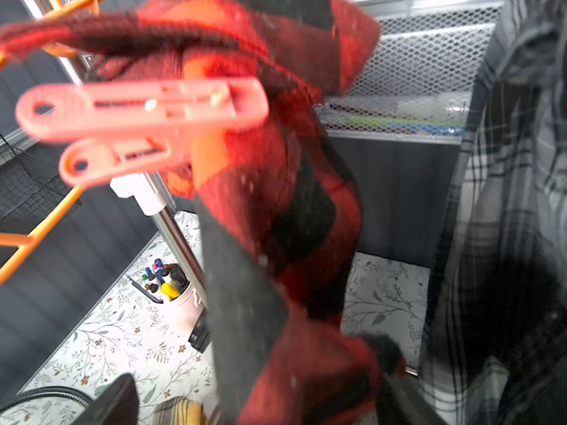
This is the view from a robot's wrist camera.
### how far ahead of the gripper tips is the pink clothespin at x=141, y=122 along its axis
1.2 centimeters

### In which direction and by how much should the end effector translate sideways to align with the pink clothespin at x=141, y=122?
left: 2.9 centimeters

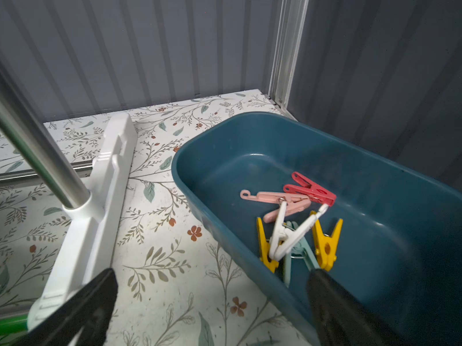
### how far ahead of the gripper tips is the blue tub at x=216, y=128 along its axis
17.4 centimeters

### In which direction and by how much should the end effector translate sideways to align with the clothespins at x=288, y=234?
right: 6.7 centimeters

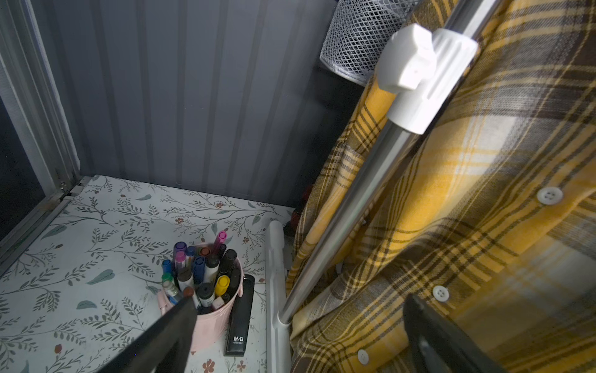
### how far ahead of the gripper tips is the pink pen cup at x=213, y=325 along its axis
10.1 centimeters

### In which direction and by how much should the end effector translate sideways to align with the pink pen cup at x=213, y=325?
left: 10.8 centimeters

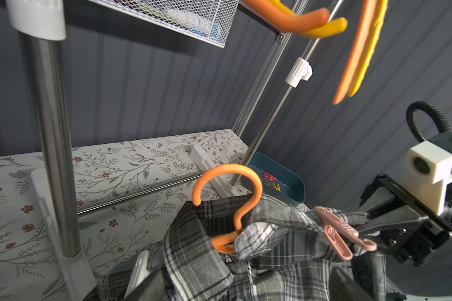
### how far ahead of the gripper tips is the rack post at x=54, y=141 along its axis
11.1 centimeters

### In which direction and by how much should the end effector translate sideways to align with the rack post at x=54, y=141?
left: 17.7 centimeters

